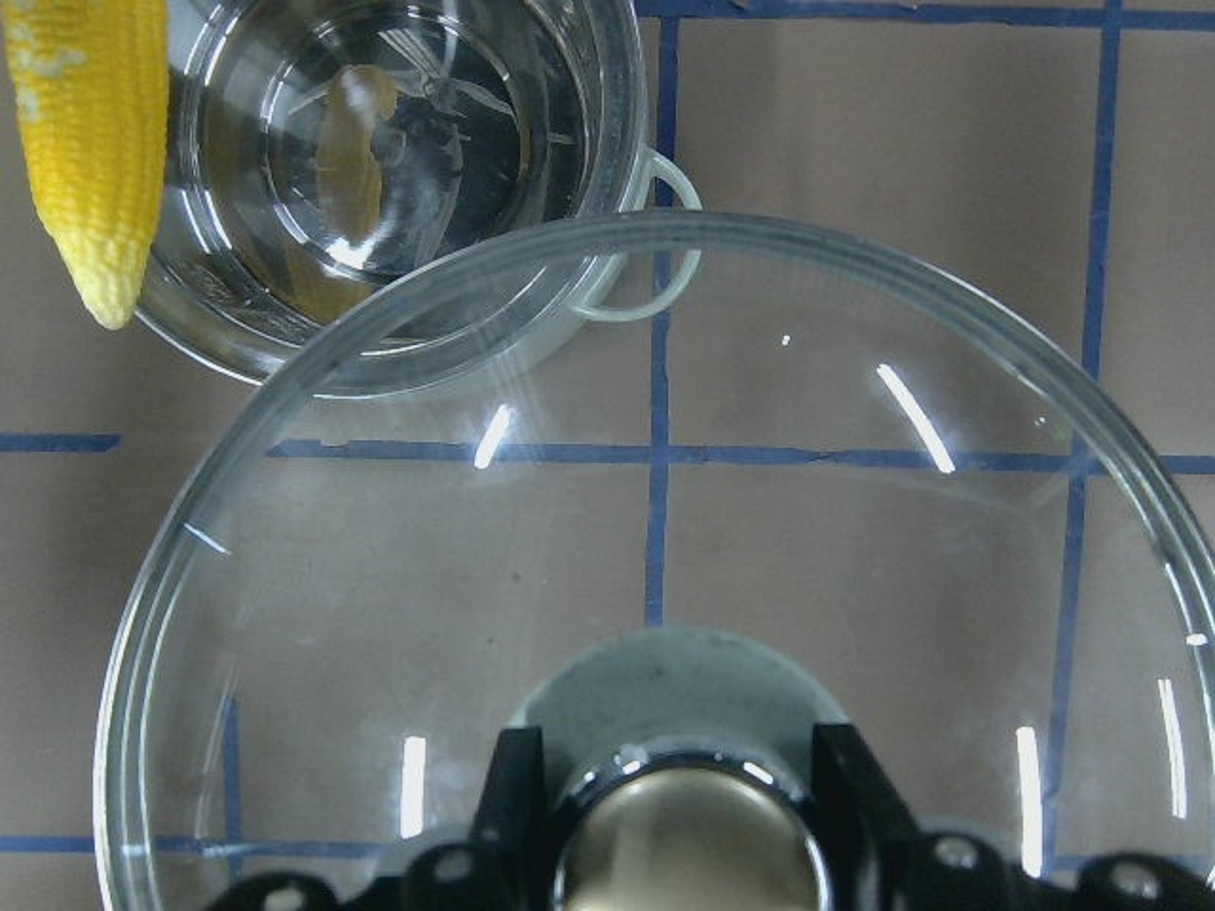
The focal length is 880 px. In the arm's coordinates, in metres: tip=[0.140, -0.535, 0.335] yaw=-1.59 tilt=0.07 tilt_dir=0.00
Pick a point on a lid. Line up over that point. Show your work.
Lid: at (838, 464)
Where the gripper would land: (676, 773)
Gap right in the image ≈ 0.113 m
Gap up in the image ≈ 0.037 m
Image right, in the arm's axes = (cos(yaw), sin(yaw)) = (cos(-1.59), sin(-1.59)) = (-0.019, -1.000)
Image up, in the arm's axes = (-sin(yaw), cos(yaw)) = (1.000, -0.019)
Move = gap right * image right + gap up * image up = 0.113 * (-0.019, -1.000) + 0.037 * (1.000, -0.019) = (0.035, -0.114) m
New position = tip + move = (0.140, -0.535) + (0.035, -0.114) = (0.175, -0.649) m
Length of the move = sqrt(0.035^2 + (-0.114)^2) = 0.119 m
Lined up before moving (within 0.02 m)? 0.119 >= 0.02, so no
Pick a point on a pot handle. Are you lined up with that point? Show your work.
Pot handle: at (665, 169)
Where the gripper would land: (676, 773)
Gap right in the image ≈ 0.012 m
Gap up in the image ≈ 0.165 m
Image right, in the arm's axes = (cos(yaw), sin(yaw)) = (cos(-1.59), sin(-1.59)) = (-0.019, -1.000)
Image up, in the arm's axes = (-sin(yaw), cos(yaw)) = (1.000, -0.019)
Move = gap right * image right + gap up * image up = 0.012 * (-0.019, -1.000) + 0.165 * (1.000, -0.019) = (0.165, -0.015) m
New position = tip + move = (0.140, -0.535) + (0.165, -0.015) = (0.305, -0.550) m
Length of the move = sqrt(0.165^2 + (-0.015)^2) = 0.166 m
Lined up (within 0.02 m)? 0.166 >= 0.02, so no
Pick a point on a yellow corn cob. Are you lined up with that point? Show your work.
Yellow corn cob: at (86, 57)
Where the gripper would land: (676, 773)
Gap right in the image ≈ -0.177 m
Gap up in the image ≈ 0.183 m
Image right, in the arm's axes = (cos(yaw), sin(yaw)) = (cos(-1.59), sin(-1.59)) = (-0.019, -1.000)
Image up, in the arm's axes = (-sin(yaw), cos(yaw)) = (1.000, -0.019)
Move = gap right * image right + gap up * image up = -0.177 * (-0.019, -1.000) + 0.183 * (1.000, -0.019) = (0.186, 0.174) m
New position = tip + move = (0.140, -0.535) + (0.186, 0.174) = (0.326, -0.361) m
Length of the move = sqrt(0.186^2 + 0.174^2) = 0.255 m
Lined up (within 0.02 m)? 0.255 >= 0.02, so no
